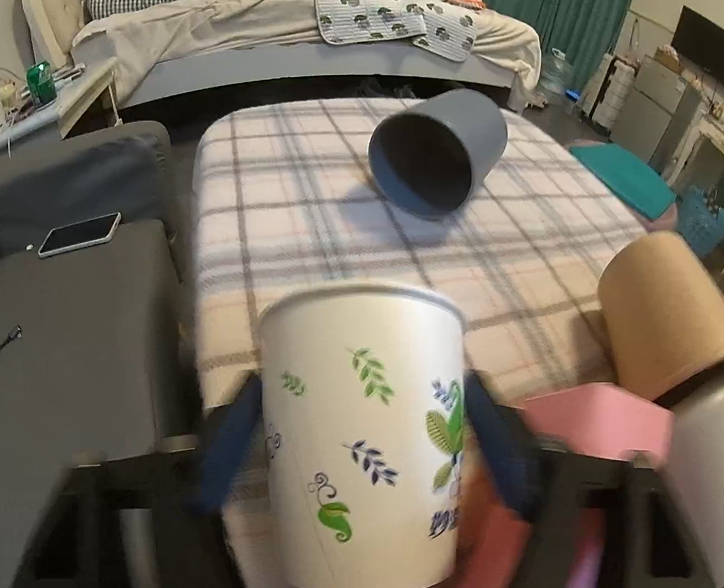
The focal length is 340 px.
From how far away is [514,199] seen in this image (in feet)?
0.81

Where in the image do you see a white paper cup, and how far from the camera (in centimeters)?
(364,435), 7.6 centimeters

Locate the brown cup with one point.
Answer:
[670, 318]

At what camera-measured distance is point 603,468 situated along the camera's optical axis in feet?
0.21

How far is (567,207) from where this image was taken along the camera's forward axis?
255 mm

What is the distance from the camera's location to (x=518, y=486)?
0.210ft

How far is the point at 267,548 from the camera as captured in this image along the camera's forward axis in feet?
0.32

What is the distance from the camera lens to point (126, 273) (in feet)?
1.31

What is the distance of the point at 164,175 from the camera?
45.6cm

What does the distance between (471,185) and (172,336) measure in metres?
0.42

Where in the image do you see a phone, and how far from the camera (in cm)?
(79, 234), 42.0 cm

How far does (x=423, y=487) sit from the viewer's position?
0.07m

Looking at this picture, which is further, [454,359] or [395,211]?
[395,211]

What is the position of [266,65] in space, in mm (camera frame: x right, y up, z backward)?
(-328, 784, -957)

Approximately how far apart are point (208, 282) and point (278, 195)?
0.08 metres

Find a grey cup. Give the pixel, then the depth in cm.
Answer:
(434, 156), 21.1 cm

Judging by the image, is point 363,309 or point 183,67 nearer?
point 363,309

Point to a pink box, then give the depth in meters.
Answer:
[598, 423], 0.084 meters

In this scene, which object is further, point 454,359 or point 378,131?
point 378,131

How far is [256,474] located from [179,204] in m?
0.54

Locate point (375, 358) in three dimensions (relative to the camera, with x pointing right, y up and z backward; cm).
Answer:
(0.3, -1.6, -8.3)

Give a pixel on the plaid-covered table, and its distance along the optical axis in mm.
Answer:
(292, 217), 204 mm

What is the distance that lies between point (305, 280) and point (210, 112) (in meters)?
1.33
